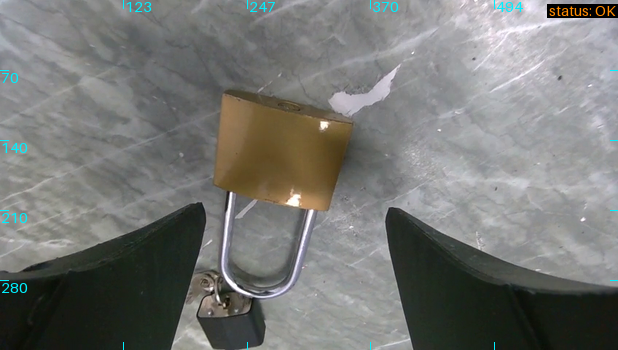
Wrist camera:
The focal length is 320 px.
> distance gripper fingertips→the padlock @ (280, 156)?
about 30 mm
